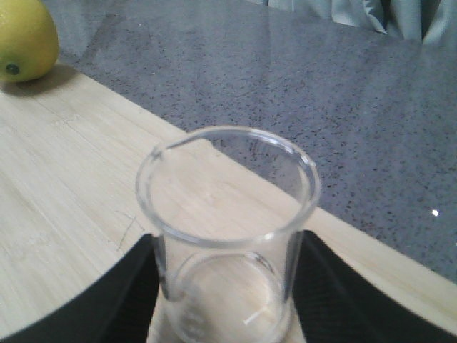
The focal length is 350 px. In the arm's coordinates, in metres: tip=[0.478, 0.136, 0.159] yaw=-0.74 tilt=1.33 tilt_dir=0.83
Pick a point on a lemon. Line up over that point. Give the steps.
Lemon: at (29, 41)
Spot straight below the gripper: (233, 283)
Offset right in the image ≈ -0.144 m
Offset up in the image ≈ 0.188 m
Image right, in the arm's axes = (cos(yaw), sin(yaw)) = (cos(-0.74), sin(-0.74)) = (0.738, -0.674)
Image up, in the arm's axes = (-sin(yaw), cos(yaw)) = (0.674, 0.738)
Move = offset right × image right + offset up × image up = -0.144 × (0.738, -0.674) + 0.188 × (0.674, 0.738) = (0.020, 0.236) m
New position = tip + move = (0.478, 0.136) + (0.020, 0.236) = (0.498, 0.372) m
Length of the move = √(0.020² + 0.236²) = 0.237 m
Lined up already (within 0.02 m)? 0.237 ≥ 0.02, so no
